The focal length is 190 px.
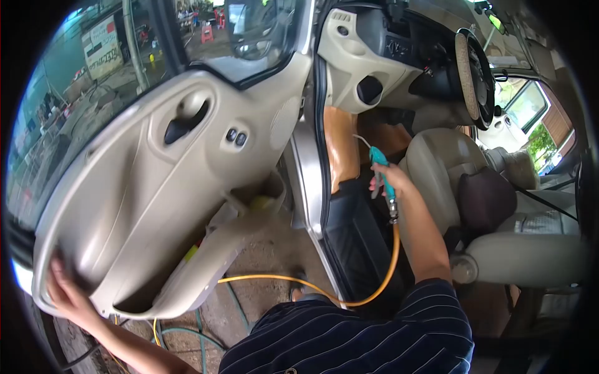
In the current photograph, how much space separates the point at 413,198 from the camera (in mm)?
371

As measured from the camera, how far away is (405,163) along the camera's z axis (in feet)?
1.930

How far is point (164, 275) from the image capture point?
0.370 meters

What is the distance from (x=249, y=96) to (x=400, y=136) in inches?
38.86

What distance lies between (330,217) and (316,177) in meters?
0.236

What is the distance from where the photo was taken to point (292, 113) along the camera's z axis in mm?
601

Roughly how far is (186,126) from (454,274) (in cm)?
77.9

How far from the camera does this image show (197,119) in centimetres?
29.2

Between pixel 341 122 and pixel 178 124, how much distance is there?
691mm

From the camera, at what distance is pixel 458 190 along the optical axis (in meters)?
0.486

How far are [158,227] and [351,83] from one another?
0.674 meters

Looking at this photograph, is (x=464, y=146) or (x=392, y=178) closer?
(x=392, y=178)

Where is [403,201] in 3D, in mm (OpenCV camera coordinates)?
(239, 11, 406)

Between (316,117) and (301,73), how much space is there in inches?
8.72

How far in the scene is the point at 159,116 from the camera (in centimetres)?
21.7

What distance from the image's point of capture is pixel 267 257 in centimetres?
132.7

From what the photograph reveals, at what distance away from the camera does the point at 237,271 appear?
1.268 meters

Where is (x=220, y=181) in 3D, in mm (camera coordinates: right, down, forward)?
(-199, -38, 442)

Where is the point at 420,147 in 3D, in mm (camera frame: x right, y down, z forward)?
(375, -156, 504)
